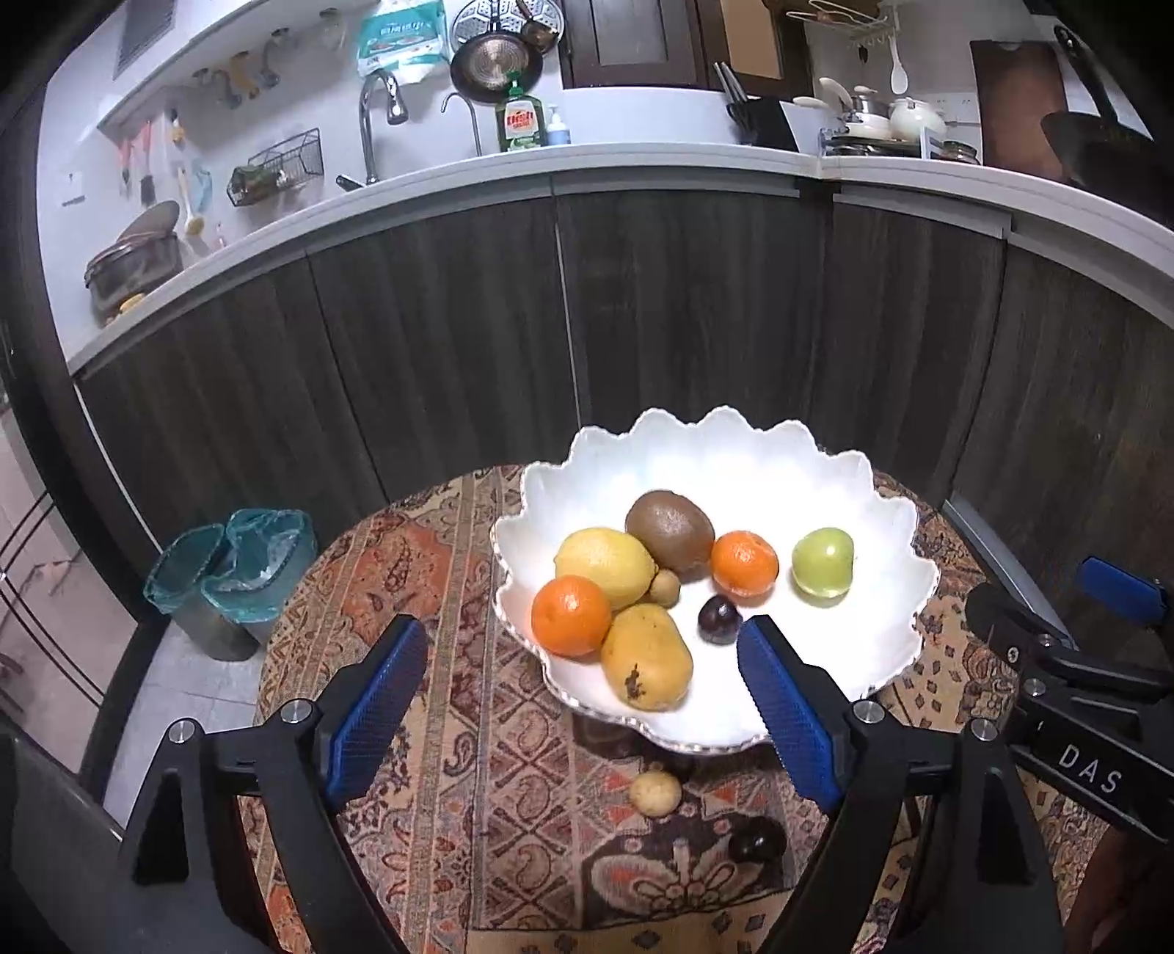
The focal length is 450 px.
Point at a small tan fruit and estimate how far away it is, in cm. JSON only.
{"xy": [665, 586], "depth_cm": 28.8}
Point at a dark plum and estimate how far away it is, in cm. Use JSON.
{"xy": [719, 619], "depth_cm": 25.7}
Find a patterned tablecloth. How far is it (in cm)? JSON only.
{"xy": [454, 586], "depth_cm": 33.6}
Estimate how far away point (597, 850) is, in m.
0.180
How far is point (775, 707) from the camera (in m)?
0.082
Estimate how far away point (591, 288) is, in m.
0.647
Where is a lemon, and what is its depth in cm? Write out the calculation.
Pixel: (605, 565)
Edge pixels: (565, 538), (647, 590)
Apparent size = √((647 − 565)² + (590 − 538)²) = 97 px
Physical size ≈ 6.1 cm
Distance from the camera = focal length × physical size / apparent size = 450 × 6.1 / 97 = 28.3 cm
